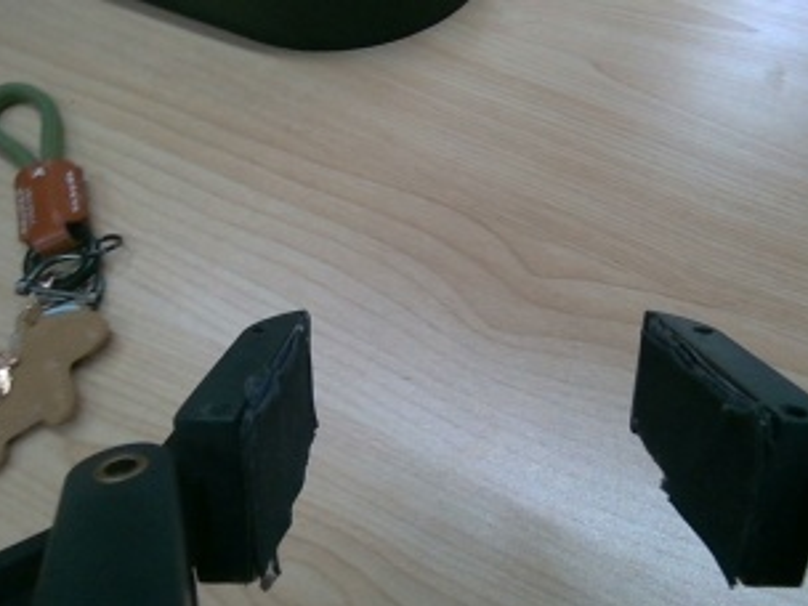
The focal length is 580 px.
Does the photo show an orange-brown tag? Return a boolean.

True

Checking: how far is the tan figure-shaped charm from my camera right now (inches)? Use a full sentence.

Along the camera's viewing axis, the tan figure-shaped charm is 7.2 inches out.

